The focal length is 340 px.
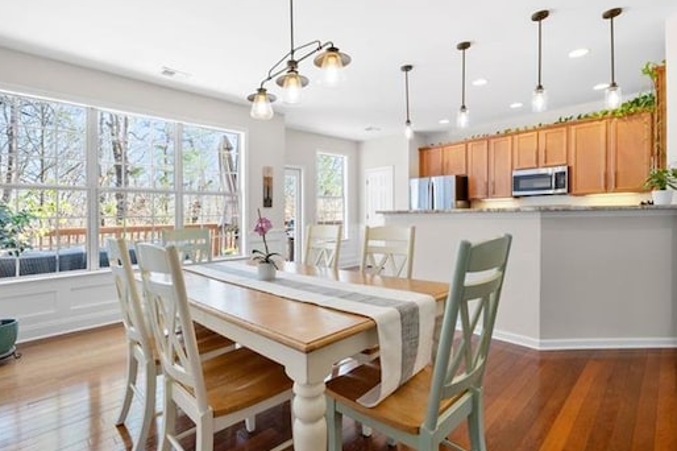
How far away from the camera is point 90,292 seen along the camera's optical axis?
340 centimetres

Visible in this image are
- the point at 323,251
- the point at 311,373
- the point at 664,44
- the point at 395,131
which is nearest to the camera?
the point at 311,373

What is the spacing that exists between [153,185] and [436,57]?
3.42 meters

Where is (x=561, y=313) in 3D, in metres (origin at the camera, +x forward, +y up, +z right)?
(2.98, -0.71, 1.83)

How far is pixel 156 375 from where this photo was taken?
162 cm

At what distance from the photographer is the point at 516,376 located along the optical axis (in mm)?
2519

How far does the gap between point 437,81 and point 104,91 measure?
369 centimetres

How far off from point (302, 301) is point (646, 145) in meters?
4.76

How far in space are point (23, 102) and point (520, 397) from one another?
15.6 feet

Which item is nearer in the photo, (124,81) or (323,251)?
(323,251)

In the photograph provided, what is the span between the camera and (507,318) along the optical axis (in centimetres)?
315

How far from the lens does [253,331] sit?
126 centimetres

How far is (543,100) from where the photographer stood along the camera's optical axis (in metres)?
2.79

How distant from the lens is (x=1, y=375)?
2439 millimetres

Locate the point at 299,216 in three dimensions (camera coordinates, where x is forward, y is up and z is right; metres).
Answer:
(6.34, 0.18, -0.74)

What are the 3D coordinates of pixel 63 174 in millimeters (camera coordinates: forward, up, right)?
(3297, 517, -2777)

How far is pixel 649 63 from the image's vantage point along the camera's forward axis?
11.4 feet

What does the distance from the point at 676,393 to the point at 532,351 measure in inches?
32.3

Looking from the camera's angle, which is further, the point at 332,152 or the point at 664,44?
the point at 332,152

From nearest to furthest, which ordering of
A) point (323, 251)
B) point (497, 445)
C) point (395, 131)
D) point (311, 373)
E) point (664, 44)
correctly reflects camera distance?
point (311, 373)
point (497, 445)
point (323, 251)
point (664, 44)
point (395, 131)

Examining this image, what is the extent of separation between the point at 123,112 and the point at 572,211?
449cm

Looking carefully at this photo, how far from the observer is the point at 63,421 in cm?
193

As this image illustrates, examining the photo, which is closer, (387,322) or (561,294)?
(387,322)
